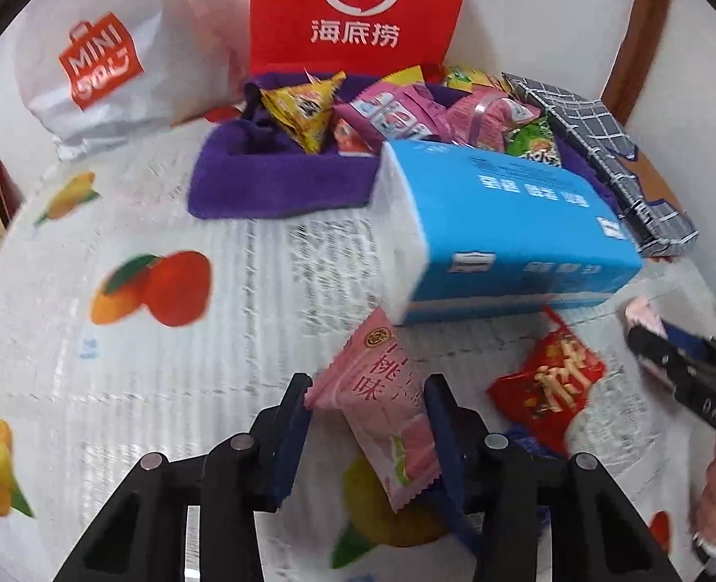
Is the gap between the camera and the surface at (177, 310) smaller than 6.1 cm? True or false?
False
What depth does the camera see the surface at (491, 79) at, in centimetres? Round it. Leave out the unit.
36
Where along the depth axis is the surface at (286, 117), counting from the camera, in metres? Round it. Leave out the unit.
0.20
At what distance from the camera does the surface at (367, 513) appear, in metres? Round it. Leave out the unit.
0.10
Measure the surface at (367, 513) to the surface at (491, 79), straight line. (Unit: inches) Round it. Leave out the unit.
21
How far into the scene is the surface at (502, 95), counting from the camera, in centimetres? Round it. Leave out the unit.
23
